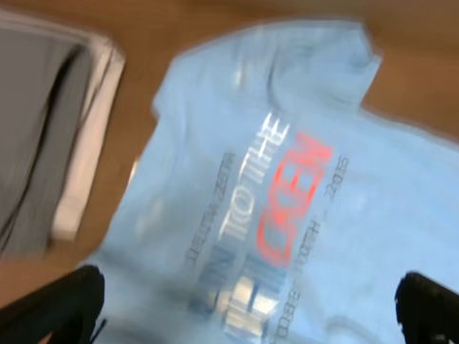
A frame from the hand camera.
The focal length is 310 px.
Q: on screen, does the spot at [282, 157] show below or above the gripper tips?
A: Above.
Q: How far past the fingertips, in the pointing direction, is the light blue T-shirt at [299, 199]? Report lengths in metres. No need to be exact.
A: 0.28
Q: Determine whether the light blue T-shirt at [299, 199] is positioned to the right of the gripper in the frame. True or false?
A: True.
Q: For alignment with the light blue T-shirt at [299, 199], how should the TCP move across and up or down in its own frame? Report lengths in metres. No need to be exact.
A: 0.06 right and 0.14 down
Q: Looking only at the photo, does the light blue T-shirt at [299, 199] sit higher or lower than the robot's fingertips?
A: Higher.
